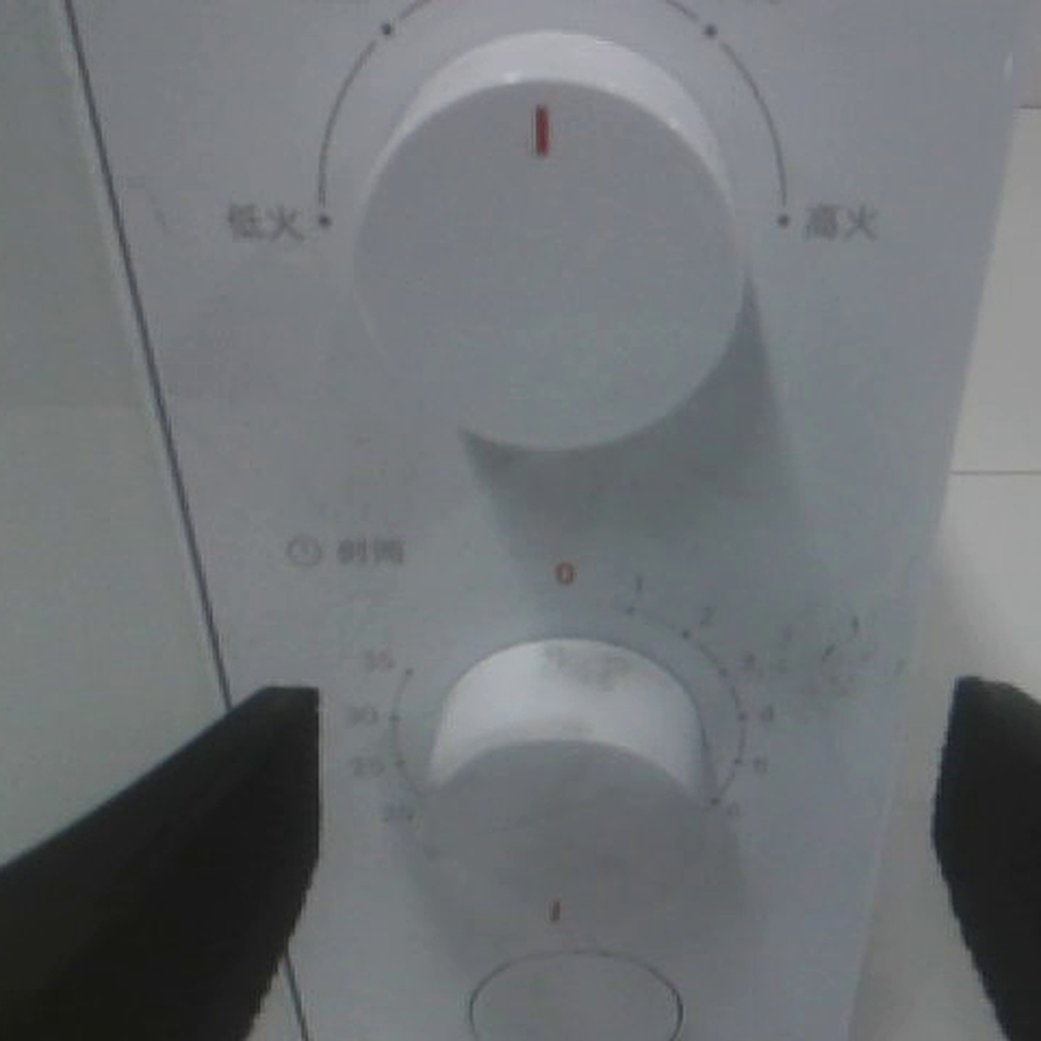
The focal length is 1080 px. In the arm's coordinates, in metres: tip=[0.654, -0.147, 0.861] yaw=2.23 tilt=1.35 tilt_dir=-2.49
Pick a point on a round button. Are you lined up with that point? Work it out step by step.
Round button: pixel (571, 1005)
Going straight down, the gripper lands at: (621, 946)
Gap right in the image ≈ -0.007 m
Gap up in the image ≈ 0.018 m, after correcting for the viewing angle (in raw pixels, the point is below the landing spot)
Image right, in the arm's axes = (cos(yaw), sin(yaw)) = (cos(2.23), sin(2.23)) = (-0.612, 0.790)
Image up, in the arm's axes = (-sin(yaw), cos(yaw)) = (-0.790, -0.612)
Move = gap right * image right + gap up * image up = -0.007 * (-0.612, 0.790) + 0.018 * (-0.790, -0.612) = (-0.010, -0.017) m
Goal = tip + move = (0.654, -0.147) + (-0.010, -0.017) = (0.644, -0.164) m
Length of the move = sqrt((-0.010)^2 + (-0.017)^2) = 0.01972 m
Lined up (within 0.02 m)? 0.01972 < 0.02, so yes
